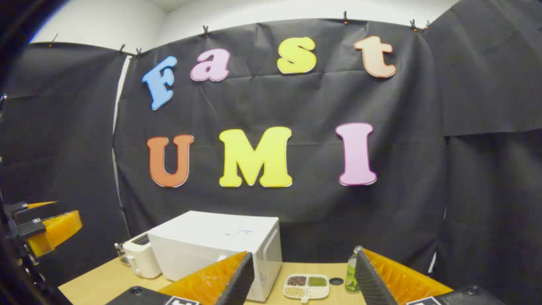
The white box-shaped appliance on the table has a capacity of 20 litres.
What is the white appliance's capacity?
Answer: The white appliance's capacity is 20 litres.
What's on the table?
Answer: White box-shaped appliance, white mug, divided dish, green bottle
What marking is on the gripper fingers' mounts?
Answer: Black-and-white square marker patterns
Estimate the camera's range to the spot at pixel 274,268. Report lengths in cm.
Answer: 67.0
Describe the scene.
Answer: A wooden table stands in front of black cloth hung on the walls, with large colourful letters on it reading "Fast UMI". On the table are a white box-shaped appliance, a white mug, a small divided dish and a green bottle. Orange gripper fingers reach in from the bottom of the view.
